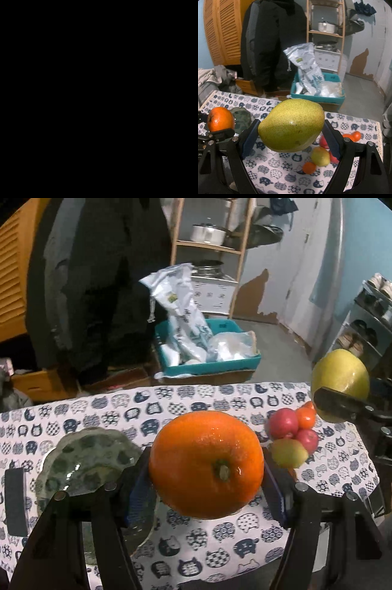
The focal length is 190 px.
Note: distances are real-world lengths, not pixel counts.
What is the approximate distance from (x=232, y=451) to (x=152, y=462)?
0.129 ft

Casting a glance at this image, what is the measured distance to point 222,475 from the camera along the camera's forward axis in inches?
2.91

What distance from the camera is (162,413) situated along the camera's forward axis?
0.375 metres

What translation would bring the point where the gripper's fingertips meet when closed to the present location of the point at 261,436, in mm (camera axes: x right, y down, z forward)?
(145, 58, 274)

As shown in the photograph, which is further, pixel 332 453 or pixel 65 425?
pixel 332 453

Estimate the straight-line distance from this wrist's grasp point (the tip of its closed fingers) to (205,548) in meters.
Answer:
0.216

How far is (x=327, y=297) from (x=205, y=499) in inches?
67.72

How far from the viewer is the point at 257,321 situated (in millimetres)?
1751

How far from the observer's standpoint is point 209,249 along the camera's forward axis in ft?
2.561

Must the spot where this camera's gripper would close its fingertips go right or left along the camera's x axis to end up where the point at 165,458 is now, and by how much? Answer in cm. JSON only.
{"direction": "left", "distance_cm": 2.0}

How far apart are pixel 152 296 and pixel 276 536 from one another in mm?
624

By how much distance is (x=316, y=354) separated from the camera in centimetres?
134.4

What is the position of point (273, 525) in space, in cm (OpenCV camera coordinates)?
(13.9, 23.7, 25.0)

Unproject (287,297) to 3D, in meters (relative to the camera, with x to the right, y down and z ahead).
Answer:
(0.943, -1.025, 1.574)

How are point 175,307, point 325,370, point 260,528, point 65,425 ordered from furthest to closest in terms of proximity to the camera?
point 175,307, point 65,425, point 260,528, point 325,370

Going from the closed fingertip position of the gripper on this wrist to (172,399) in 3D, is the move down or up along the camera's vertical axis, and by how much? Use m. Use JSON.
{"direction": "up", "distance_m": 0.029}

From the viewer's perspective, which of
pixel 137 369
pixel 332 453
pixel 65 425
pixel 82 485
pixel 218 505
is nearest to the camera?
pixel 218 505

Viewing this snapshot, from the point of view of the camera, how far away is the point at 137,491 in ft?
0.242

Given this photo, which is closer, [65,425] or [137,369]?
[65,425]

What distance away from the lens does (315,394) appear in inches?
4.82

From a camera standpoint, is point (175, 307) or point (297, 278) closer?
point (175, 307)

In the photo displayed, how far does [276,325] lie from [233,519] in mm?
1999

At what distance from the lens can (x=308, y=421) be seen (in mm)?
386

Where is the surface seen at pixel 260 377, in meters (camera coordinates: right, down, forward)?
(0.407, -0.108, 1.123)

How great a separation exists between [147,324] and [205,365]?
0.240m

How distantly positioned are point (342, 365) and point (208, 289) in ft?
2.280

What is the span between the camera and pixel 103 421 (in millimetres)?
361
